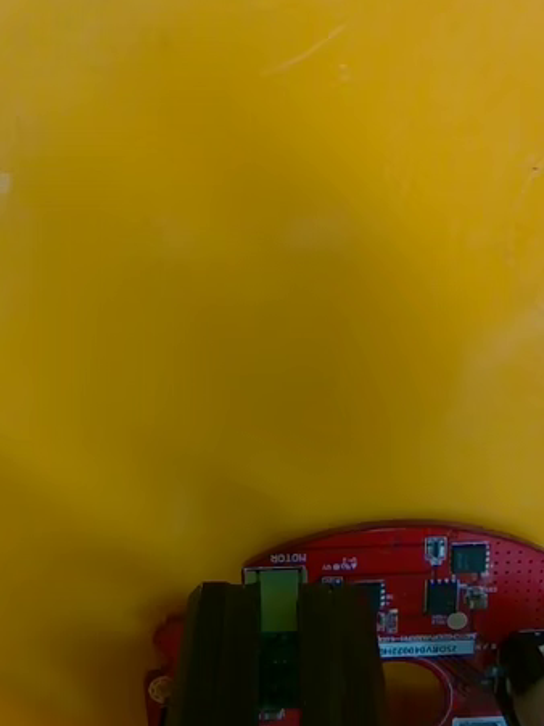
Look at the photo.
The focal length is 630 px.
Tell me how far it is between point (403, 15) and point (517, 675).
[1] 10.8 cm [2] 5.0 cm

[1] 10.8 cm

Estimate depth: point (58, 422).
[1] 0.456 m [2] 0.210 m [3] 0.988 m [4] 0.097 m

[4] 0.097 m

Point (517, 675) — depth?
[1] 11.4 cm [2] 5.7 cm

[1] 11.4 cm

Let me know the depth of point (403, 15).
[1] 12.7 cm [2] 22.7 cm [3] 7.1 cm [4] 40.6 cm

[3] 7.1 cm

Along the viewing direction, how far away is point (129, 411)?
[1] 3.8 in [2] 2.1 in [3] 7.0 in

[1] 3.8 in

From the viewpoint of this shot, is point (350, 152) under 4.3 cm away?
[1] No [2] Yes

[1] No

